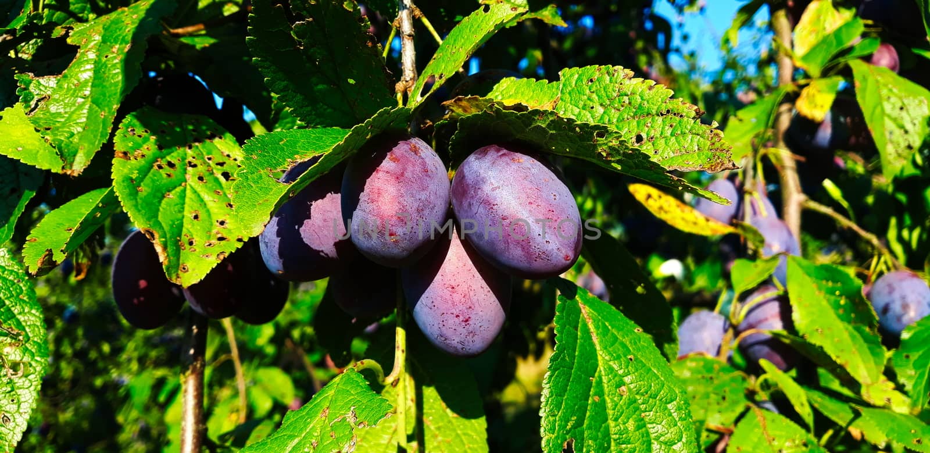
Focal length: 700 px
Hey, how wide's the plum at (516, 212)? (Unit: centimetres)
3.2

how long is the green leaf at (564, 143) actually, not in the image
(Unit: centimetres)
7.9

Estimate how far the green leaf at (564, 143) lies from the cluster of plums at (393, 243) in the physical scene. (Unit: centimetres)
5.7

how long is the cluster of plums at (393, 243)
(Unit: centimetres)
14.5

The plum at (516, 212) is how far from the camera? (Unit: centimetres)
20.1

